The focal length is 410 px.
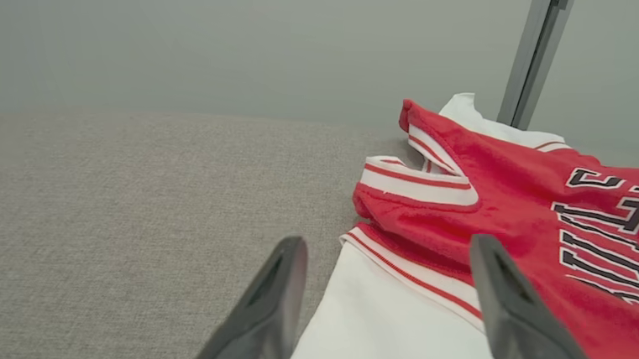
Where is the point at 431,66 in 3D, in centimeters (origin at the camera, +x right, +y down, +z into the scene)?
(17.9, -18.1, 65.9)

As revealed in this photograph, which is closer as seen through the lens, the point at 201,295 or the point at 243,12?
the point at 201,295

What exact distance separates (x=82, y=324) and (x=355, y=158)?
213 millimetres

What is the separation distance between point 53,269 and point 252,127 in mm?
208

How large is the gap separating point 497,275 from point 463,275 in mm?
135

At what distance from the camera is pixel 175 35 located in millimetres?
667

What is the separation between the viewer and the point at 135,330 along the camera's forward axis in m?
0.199

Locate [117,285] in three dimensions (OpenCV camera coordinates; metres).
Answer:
(-0.098, 0.053, 0.222)

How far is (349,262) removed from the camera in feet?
0.729

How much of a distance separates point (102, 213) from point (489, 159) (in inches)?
10.23

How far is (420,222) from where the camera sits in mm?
227

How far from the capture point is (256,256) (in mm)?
239

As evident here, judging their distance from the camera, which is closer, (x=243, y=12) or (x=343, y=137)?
(x=343, y=137)

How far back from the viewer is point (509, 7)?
23.70 inches

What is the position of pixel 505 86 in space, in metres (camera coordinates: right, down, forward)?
(0.312, -0.156, 0.666)

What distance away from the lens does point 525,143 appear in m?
0.358

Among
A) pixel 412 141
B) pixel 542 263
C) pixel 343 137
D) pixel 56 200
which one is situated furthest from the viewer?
pixel 343 137

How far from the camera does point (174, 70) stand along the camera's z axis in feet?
2.281

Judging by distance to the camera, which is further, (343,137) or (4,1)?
(4,1)

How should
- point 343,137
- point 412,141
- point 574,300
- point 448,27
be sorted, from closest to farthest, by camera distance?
1. point 574,300
2. point 412,141
3. point 343,137
4. point 448,27

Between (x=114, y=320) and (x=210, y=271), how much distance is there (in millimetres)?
47

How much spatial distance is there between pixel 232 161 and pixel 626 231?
289 millimetres

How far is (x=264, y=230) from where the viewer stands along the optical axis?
258 millimetres
